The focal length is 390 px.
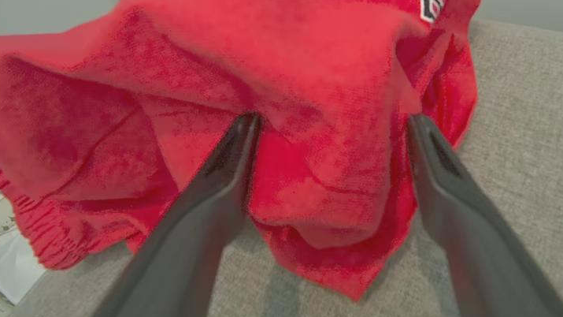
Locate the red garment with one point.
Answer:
(290,16)

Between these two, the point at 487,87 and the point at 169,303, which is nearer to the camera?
the point at 169,303

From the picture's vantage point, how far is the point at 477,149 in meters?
0.130

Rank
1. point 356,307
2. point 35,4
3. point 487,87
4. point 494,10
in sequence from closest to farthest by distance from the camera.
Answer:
point 356,307 → point 487,87 → point 494,10 → point 35,4

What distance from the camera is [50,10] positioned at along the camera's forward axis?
1.696ft

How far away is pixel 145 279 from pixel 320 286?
68mm

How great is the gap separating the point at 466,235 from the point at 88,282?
140 mm

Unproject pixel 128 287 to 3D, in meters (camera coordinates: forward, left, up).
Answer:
(0.067, 0.024, -0.020)

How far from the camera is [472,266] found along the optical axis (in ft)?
0.222

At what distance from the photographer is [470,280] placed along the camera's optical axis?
0.068 meters

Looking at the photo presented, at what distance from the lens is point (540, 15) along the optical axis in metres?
0.387

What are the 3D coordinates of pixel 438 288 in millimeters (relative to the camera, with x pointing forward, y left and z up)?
(112, -45, -37)

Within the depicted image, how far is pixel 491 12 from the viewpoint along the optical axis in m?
0.416

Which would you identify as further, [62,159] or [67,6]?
[67,6]

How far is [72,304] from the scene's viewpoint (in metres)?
0.154

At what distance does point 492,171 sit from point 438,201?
0.194 ft

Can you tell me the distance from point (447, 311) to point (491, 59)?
10.4cm

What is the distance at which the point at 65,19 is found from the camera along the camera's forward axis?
0.535 meters
